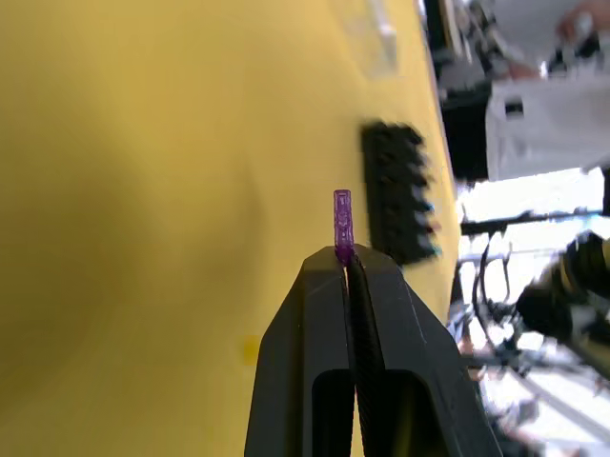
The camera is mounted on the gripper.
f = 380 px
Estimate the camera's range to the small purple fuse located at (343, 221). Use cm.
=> 9.5 centimetres
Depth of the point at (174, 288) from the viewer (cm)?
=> 9.9 centimetres
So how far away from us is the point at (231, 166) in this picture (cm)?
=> 12.9 centimetres
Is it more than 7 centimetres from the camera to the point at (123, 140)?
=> Yes
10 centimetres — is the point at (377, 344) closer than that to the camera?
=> Yes
